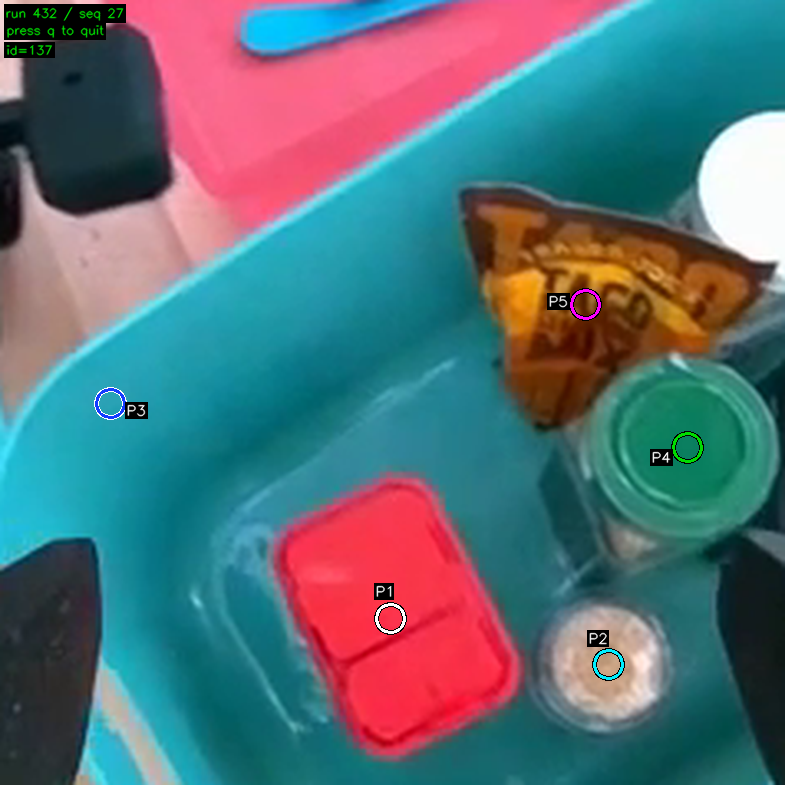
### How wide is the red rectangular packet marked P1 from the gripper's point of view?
4.7 cm

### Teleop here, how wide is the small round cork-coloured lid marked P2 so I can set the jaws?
3.6 cm

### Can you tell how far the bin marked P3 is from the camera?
29.0 cm

